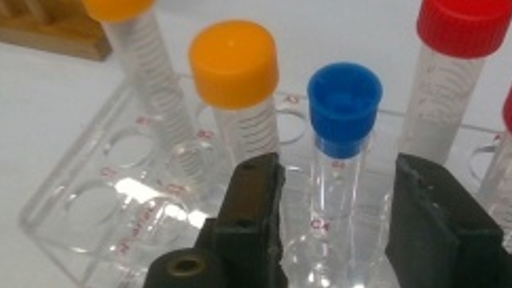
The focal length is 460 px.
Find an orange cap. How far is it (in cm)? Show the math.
Location: (233, 47)
Edges: (226, 21), (243, 106)
Size in pixels = √((243 - 226)² + (106 - 21)²) = 87 px
True size ≈ 2.1 cm
Distance from the camera = focal length × true size / size in pixels = 460 × 2.1 / 87 = 11.1 cm
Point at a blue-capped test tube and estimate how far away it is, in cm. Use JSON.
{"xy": [343, 87], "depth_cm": 10.2}
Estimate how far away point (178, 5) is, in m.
0.33
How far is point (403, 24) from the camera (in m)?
0.31
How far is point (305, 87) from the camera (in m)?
0.28
